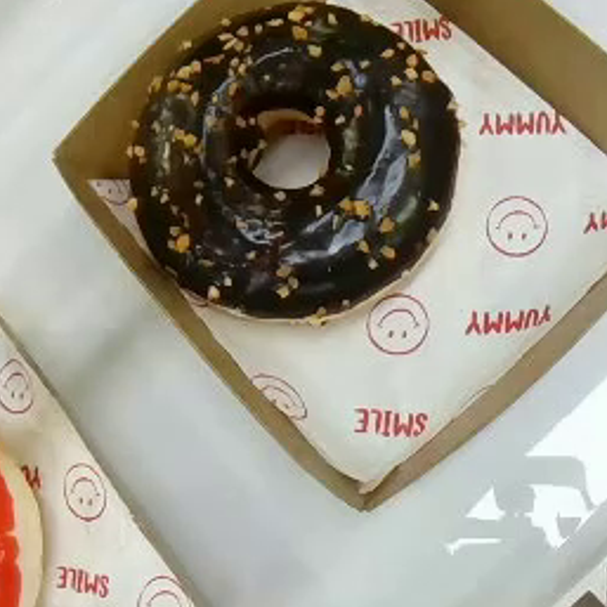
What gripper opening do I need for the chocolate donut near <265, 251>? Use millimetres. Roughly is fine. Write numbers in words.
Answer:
Ninety millimetres.
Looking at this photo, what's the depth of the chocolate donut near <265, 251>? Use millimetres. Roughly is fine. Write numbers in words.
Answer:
Two hundred twenty-four millimetres.
